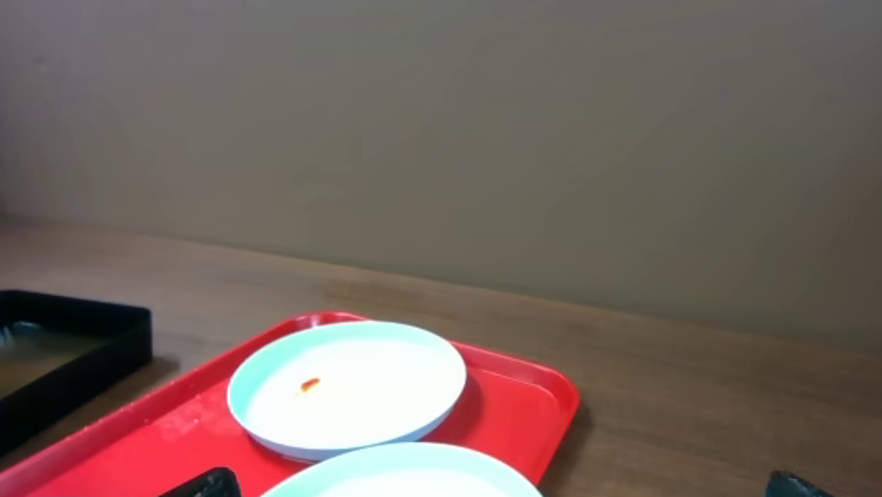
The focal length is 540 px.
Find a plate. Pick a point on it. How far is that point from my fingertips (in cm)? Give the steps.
Where the fingertips would meet: pixel (500, 495), depth: about 9.5 cm
Plate: pixel (352, 384), depth: about 44.8 cm
Ahead = object depth - fingertip depth = 44.8 - 9.5 = 35.3 cm
Right of the fingertips: about -12.3 cm
Down from the fingertips: about 3.8 cm
Straight-line distance = sqrt(ahead^2 + right^2 + down^2) = sqrt(35.3^2 + (-12.3)^2 + 3.8^2) = 37.6 cm
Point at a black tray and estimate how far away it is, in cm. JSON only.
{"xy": [20, 413], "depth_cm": 36.4}
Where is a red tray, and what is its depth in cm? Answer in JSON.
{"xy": [171, 434], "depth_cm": 38.6}
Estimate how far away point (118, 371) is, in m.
0.44
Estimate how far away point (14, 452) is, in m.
0.36
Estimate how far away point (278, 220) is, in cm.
72.2
